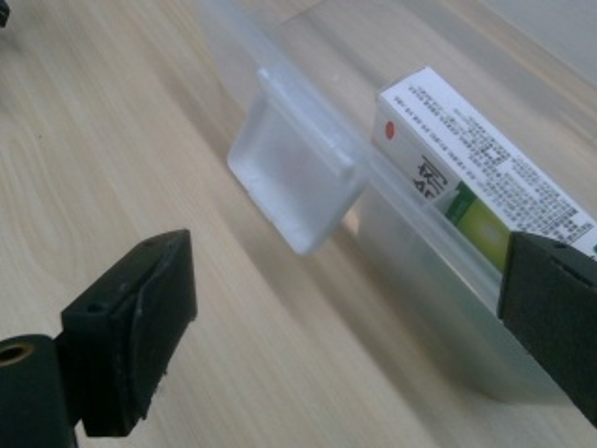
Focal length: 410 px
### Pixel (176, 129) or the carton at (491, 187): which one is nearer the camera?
The carton at (491, 187) is closest.

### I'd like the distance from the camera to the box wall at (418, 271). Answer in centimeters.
Around 22.4 cm.

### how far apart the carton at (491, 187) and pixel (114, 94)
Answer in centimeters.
My estimate is 27.9 cm.

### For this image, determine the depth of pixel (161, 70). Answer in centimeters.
The depth is 31.6 cm.

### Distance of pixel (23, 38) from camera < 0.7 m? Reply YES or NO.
YES

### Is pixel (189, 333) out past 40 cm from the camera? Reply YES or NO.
NO

